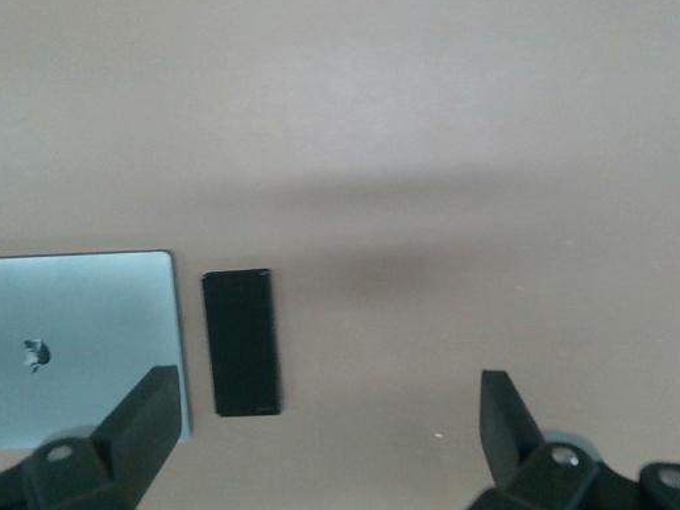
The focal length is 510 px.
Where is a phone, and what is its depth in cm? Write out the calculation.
Position in the image: (244, 341)
Endpoints: (235, 271), (249, 415)
Span in pixels = √((249 - 235)² + (415 - 271)²) = 145 px
True span ≈ 15.9 cm
Distance from the camera = focal length × true span / span in pixels = 510 × 15.9 / 145 = 55.9 cm
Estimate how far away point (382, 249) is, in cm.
53.0
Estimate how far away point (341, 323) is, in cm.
53.9
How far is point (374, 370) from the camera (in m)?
0.54
